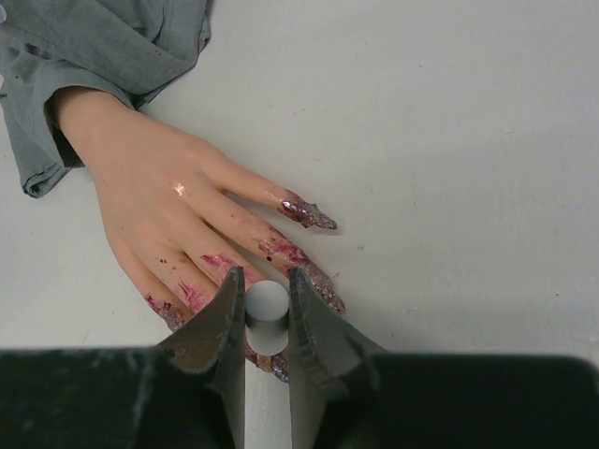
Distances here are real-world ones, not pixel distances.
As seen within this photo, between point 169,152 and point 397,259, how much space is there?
4.84 inches

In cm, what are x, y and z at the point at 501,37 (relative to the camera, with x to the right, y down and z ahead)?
(9.7, -9.0, 20.0)

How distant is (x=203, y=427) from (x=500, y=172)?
6.42 inches

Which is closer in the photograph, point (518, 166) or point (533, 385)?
point (533, 385)

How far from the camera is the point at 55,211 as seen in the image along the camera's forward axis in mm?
302

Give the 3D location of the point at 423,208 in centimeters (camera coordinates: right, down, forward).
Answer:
(5.5, -0.7, 18.3)

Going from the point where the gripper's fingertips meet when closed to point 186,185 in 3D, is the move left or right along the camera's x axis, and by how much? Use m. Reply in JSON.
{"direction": "left", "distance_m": 0.044}

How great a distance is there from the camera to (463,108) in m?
0.19

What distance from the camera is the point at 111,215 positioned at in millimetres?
214

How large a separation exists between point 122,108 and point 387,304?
0.19 meters

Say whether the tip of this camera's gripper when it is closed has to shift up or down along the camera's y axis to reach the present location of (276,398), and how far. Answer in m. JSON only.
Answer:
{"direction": "down", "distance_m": 0.058}

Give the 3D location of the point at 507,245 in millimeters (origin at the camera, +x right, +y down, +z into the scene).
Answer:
(82, 8, 164)

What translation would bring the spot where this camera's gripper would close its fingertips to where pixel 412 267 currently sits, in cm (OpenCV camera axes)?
(5.8, -0.1, 2.7)

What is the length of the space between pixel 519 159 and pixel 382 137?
2.44 inches

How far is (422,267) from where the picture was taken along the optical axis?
0.17 metres

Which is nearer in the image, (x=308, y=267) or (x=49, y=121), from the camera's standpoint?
(x=308, y=267)

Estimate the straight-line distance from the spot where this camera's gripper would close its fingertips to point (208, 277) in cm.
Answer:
5.0

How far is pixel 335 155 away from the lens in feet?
0.70

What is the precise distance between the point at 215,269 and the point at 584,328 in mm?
140

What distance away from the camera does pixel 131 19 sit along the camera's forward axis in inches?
10.96

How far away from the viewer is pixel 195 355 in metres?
0.07

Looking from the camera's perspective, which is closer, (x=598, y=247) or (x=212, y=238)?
(x=598, y=247)

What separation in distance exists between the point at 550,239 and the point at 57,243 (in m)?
0.30

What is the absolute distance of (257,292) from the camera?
0.421ft

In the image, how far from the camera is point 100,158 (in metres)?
0.22

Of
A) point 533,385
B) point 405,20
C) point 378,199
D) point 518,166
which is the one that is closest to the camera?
point 533,385

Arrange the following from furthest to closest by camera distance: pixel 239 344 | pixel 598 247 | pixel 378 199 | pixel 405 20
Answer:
1. pixel 405 20
2. pixel 378 199
3. pixel 598 247
4. pixel 239 344
